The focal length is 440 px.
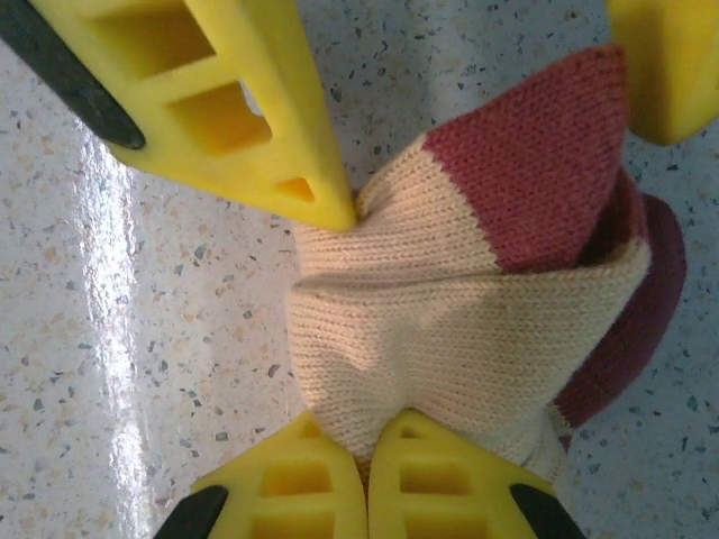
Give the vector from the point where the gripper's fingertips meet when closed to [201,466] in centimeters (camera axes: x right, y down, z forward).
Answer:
(-4.5, 1.8, 2.7)

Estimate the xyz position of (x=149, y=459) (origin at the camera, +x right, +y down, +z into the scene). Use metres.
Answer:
(-0.058, 0.051, 0.119)

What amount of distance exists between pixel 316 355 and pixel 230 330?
5.3 cm

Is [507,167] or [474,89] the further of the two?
[474,89]

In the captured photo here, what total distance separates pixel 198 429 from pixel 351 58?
11.5cm

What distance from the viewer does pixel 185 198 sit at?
0.125 m

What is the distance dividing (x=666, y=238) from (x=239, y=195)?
10.2 centimetres

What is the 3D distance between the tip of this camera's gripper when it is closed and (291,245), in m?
0.058

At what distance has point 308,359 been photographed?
0.079 m

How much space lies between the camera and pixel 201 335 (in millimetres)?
122

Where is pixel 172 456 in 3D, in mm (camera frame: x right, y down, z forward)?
(-52, 50, 120)

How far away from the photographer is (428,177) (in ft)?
0.221

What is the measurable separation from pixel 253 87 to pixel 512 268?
0.046m

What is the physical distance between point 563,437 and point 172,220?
12.2 cm

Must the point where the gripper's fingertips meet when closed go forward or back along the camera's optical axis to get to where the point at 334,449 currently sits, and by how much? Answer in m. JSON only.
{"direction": "back", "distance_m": 0.020}

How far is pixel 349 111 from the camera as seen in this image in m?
0.129

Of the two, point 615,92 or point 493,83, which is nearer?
point 615,92

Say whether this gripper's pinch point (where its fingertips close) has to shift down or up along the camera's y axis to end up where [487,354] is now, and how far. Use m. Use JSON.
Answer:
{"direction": "up", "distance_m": 0.021}

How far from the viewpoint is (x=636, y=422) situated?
0.422 feet

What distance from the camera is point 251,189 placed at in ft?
0.215

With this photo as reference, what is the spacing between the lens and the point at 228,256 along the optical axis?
0.408 ft

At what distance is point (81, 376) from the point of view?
120mm

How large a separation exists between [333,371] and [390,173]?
0.115ft

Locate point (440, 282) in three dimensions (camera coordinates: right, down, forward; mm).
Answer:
(13, 1, 71)
